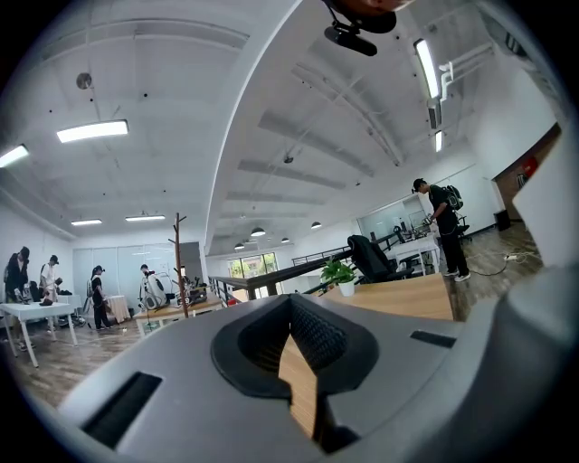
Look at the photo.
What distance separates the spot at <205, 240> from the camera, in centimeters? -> 375 centimeters
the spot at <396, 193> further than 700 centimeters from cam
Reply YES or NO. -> NO
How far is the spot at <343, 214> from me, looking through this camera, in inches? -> 228 inches
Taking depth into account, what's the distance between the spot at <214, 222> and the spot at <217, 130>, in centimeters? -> 178 centimeters
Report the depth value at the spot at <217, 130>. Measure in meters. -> 2.00 meters
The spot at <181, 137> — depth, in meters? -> 1.85 meters
